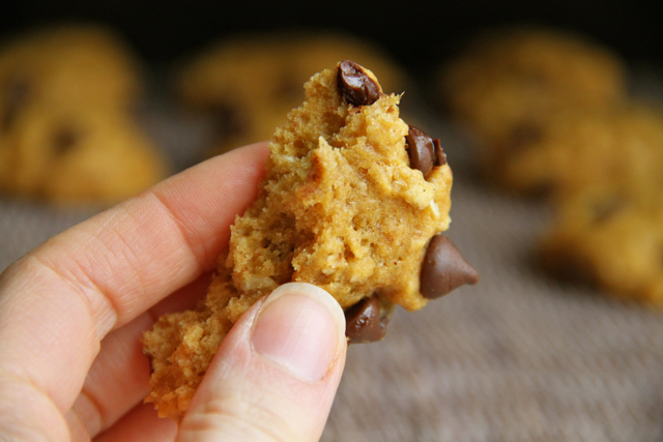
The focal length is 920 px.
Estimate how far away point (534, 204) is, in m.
0.261
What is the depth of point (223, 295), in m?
0.137
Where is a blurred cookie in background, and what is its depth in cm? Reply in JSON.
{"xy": [269, 80], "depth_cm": 28.9}
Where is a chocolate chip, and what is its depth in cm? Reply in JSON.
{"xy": [444, 269], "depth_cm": 13.4}
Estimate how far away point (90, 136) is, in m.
0.245
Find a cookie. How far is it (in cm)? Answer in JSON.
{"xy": [324, 229], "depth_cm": 12.8}
